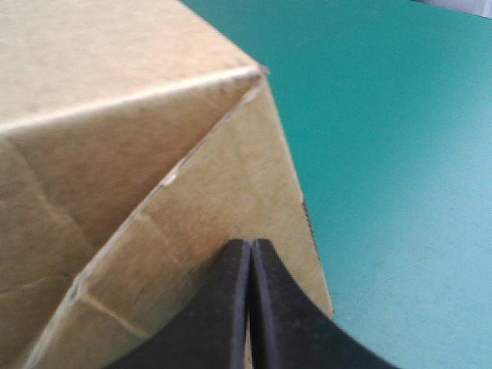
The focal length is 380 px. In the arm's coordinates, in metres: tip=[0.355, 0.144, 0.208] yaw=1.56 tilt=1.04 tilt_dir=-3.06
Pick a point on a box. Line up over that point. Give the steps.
Box: pixel (146, 157)
Going straight down, the gripper lands at: (278, 365)
Error right in the image ≈ -0.018 m
Error up in the image ≈ 0.005 m
Image right, in the arm's axes = (cos(yaw), sin(yaw)) = (cos(1.56), sin(1.56)) = (0.011, 1.000)
Image up, in the arm's axes = (-sin(yaw), cos(yaw)) = (-1.000, 0.011)
Move = error right · image right + error up · image up = -0.018 · (0.011, 1.000) + 0.005 · (-1.000, 0.011) = (-0.005, -0.018) m
New position = tip + move = (0.355, 0.144) + (-0.005, -0.018) = (0.350, 0.126) m
Distance to move = √((-0.005)² + (-0.018)²) = 0.019 m
Lined up before moving (within 0.02 m)? 0.019 < 0.02, so yes
